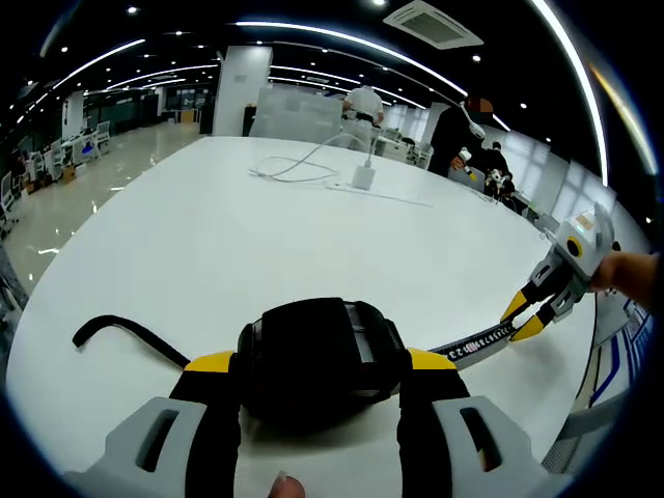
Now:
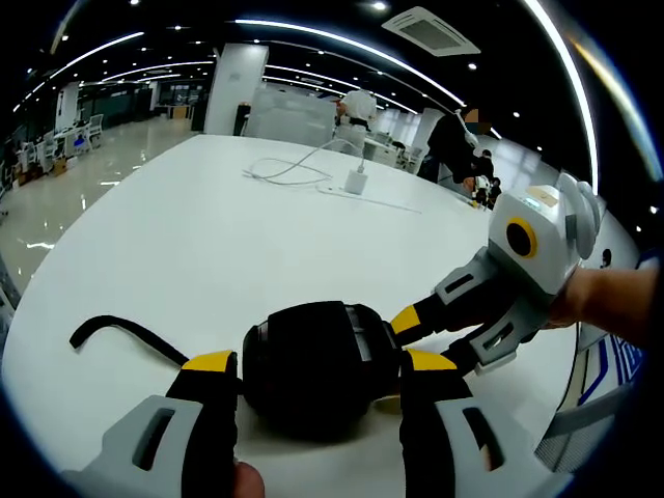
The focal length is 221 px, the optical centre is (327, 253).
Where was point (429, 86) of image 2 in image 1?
[434, 80]
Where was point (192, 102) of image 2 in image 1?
[199, 105]
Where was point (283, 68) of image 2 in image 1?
[288, 69]
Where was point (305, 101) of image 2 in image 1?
[311, 99]
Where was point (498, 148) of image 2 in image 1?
[507, 141]
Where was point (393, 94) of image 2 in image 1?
[400, 90]
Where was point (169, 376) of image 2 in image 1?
[172, 377]
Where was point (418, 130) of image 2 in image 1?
[427, 124]
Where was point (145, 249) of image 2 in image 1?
[149, 250]
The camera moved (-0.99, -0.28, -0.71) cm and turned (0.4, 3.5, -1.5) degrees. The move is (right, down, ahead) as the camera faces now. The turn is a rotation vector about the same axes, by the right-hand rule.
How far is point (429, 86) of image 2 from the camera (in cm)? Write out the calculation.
Match in image 1: (434, 80)
Lens distortion: too large to triangulate
Depth ≈ 374.8 cm
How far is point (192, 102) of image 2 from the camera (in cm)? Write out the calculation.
Match in image 1: (199, 105)
Lens distortion: too large to triangulate
Depth ≈ 336.7 cm
